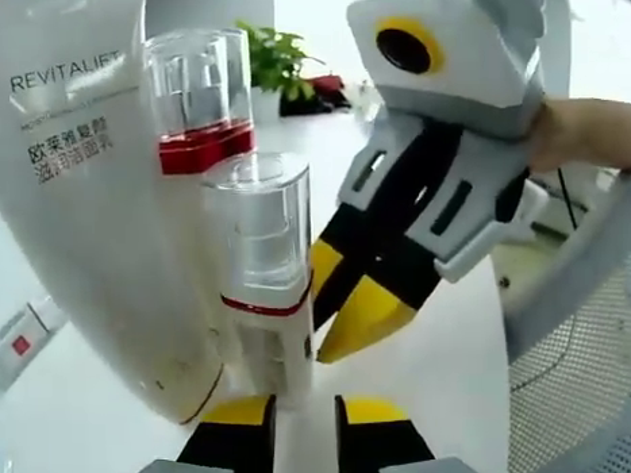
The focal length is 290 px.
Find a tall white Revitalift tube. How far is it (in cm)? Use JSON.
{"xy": [100, 257], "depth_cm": 5.7}
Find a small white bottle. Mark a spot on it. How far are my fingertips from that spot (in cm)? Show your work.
Where the fingertips would meet: pixel (290, 384), depth ≈ 12.4 cm
Small white bottle: pixel (257, 191), depth ≈ 7.0 cm
Ahead = object depth − fingertip depth = 7.0 − 12.4 = -5.4 cm
Right of the fingertips ≈ -0.7 cm
Down from the fingertips ≈ -7.1 cm
Total distance = √(ahead² + right² + down²) = √((-5.4)² + (-0.7)² + (-7.1)²) = 8.9 cm
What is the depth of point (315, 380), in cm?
15.4
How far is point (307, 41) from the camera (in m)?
1.645
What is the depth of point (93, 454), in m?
0.107
